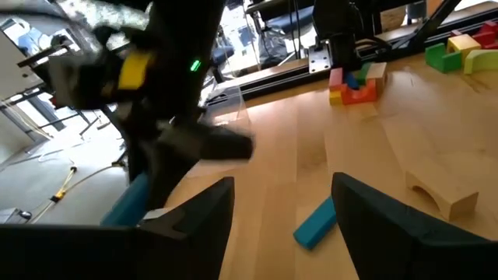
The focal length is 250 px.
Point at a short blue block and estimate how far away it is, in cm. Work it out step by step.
Location: (313, 229)
Edge pixels: (310, 215), (327, 232)
Size in the image = √((327 − 310)² + (232 − 215)²) = 24 px
Real size ≈ 2.7 cm
Distance from the camera = focal length × real size / size in the image = 250 × 2.7 / 24 = 28.1 cm
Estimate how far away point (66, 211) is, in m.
2.270
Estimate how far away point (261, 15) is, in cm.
95.4
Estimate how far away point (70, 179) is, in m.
2.761
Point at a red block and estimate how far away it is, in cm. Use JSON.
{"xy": [353, 96], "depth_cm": 47.5}
